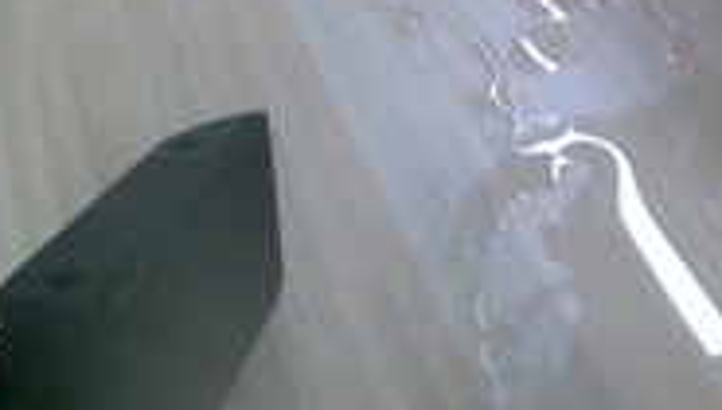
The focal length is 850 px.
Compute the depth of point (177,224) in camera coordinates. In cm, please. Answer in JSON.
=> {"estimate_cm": 6.9}
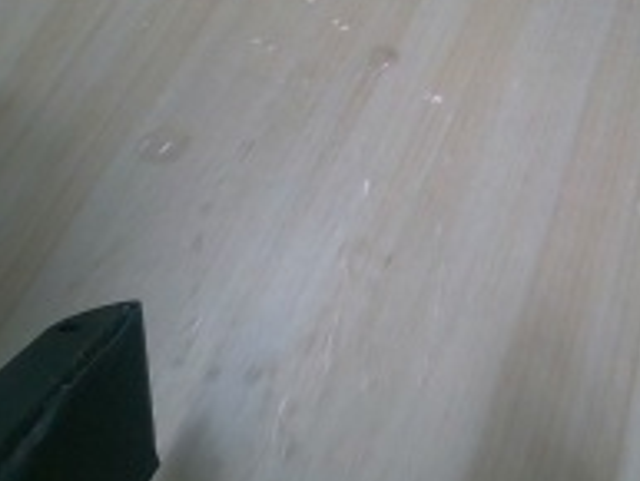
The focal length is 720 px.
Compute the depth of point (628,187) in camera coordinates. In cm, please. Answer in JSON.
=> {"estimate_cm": 13.9}
